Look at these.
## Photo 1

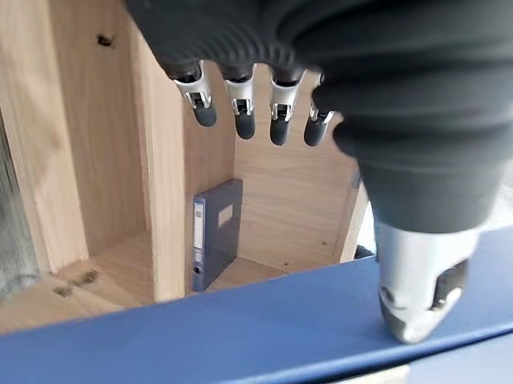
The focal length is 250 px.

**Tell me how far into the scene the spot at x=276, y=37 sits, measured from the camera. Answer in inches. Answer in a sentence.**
The distance from the camera to the spot at x=276, y=37 comes out to 2.5 inches.

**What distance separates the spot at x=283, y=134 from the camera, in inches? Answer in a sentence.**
The spot at x=283, y=134 is at a depth of 7.7 inches.

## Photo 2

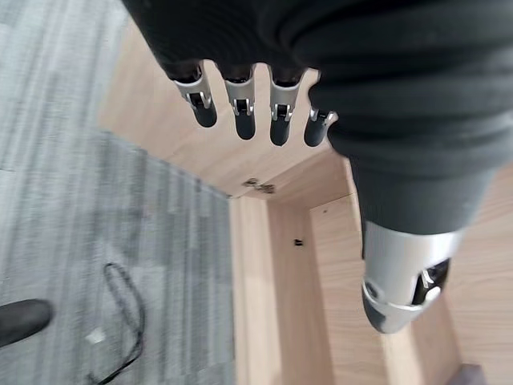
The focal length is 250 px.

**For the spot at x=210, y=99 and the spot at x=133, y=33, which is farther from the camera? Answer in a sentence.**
For the spot at x=210, y=99 versus the spot at x=133, y=33, the deeper object is the spot at x=133, y=33.

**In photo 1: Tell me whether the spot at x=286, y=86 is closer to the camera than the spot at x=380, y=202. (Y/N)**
N

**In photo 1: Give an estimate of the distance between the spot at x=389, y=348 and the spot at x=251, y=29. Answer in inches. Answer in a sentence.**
The estimated distance from the spot at x=251, y=29 to the spot at x=389, y=348 is 4.9 inches.

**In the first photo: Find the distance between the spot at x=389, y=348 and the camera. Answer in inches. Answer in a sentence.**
From where the picture was taken, the spot at x=389, y=348 is about 4.2 inches away.

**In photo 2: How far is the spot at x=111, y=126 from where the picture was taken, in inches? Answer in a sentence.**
Along the camera's viewing axis, the spot at x=111, y=126 is 23.2 inches out.

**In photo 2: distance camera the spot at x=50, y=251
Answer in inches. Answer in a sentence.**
From where the picture was taken, the spot at x=50, y=251 is about 20.0 inches away.

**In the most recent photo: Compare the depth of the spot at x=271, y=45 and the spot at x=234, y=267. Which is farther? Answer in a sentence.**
As for the spot at x=271, y=45 and the spot at x=234, y=267, the farther away is the spot at x=234, y=267.

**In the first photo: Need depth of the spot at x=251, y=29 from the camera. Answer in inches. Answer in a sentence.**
The depth of the spot at x=251, y=29 is 2.6 inches.

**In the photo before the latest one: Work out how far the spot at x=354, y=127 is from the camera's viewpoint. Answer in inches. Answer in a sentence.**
From where the picture was taken, the spot at x=354, y=127 is about 2.6 inches away.

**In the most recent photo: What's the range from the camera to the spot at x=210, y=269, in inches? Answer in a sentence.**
The z-distance from the camera to the spot at x=210, y=269 is 28.6 inches.

